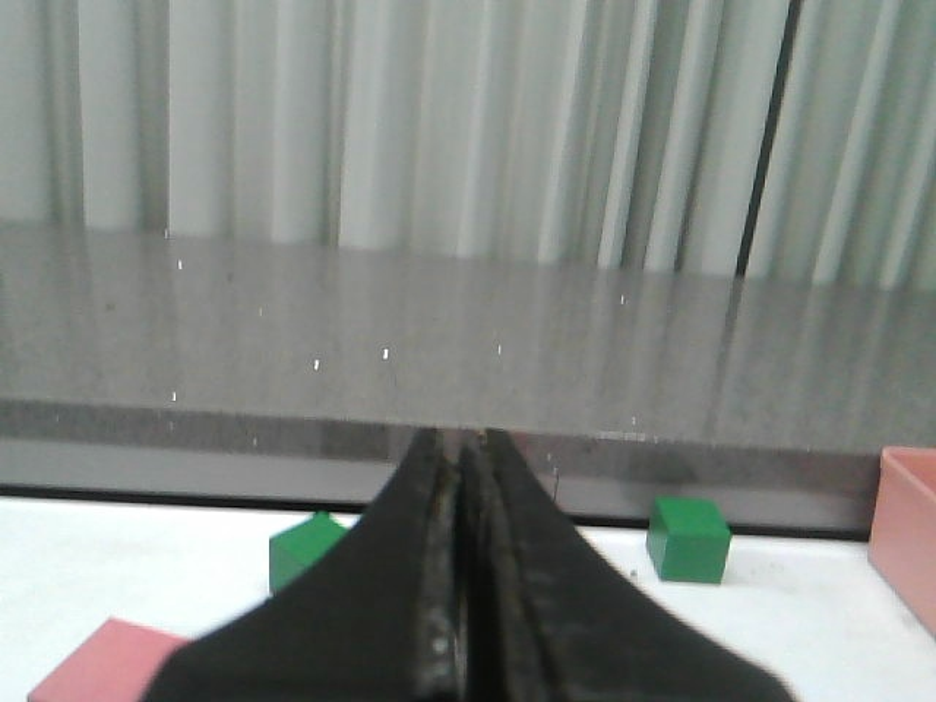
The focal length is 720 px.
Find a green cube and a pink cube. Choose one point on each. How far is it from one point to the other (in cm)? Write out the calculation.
Green cube: at (688, 537), depth ≈ 55.1 cm
Pink cube: at (901, 549), depth ≈ 56.5 cm
Difference across the image ≈ 17.1 cm
Depth difference = 56.5 - 55.1 = 1.4 cm
Total distance = √(difference across the image² + depth difference²) = √(17.1² + 1.4²) = 17.2 cm
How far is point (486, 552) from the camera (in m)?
0.093
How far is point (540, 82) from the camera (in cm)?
113.8
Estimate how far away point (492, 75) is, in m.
1.105
